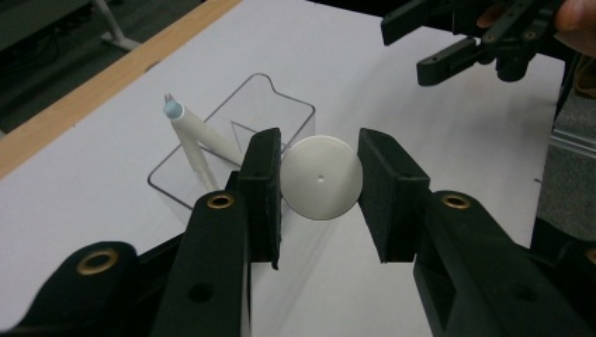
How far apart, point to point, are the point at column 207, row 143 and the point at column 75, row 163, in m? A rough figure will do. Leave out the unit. 0.23
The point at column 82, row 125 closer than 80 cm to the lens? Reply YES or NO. YES.
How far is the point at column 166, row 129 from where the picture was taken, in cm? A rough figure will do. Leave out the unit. 37
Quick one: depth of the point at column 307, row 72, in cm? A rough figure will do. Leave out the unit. 42
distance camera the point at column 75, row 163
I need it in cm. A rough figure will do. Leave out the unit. 35
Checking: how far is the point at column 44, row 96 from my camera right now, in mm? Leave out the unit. 1533
